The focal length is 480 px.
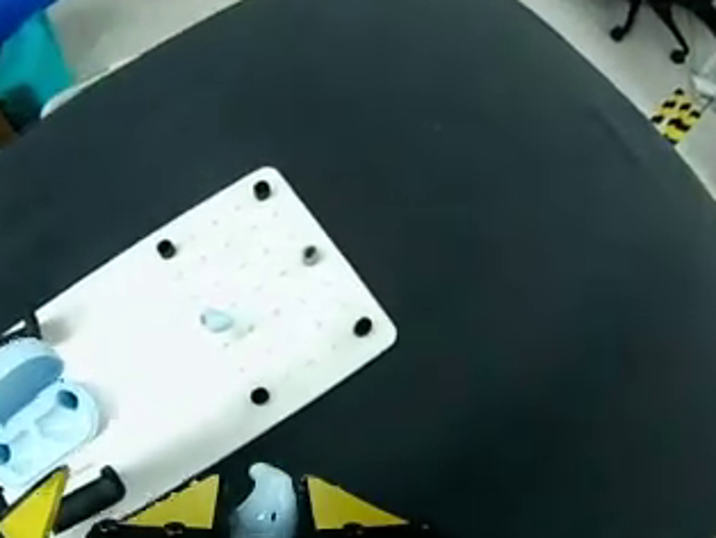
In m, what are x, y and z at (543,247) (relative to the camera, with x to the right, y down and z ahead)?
(0.152, -0.019, 0.372)

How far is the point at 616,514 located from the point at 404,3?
1.676 ft

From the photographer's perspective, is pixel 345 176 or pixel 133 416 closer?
pixel 133 416

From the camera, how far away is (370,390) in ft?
1.034

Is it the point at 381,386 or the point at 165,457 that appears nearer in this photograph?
the point at 165,457

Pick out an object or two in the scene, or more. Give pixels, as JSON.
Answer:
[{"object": "pale earbud", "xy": [261, 520]}]

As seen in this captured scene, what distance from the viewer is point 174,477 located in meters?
0.271

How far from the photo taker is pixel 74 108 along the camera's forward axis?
14.25 inches

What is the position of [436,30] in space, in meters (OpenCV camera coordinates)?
(0.088, -0.239, 0.441)

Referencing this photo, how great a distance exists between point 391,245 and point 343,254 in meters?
0.036

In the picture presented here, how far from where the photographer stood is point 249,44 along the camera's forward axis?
1.331ft

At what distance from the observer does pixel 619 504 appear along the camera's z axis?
31.3cm

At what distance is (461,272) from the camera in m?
0.353

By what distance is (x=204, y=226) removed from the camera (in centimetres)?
32.9

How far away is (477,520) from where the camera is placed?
0.297 m

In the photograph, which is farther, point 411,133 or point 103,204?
point 411,133

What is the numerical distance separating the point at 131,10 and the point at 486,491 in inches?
69.84

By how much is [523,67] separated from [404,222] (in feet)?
0.763
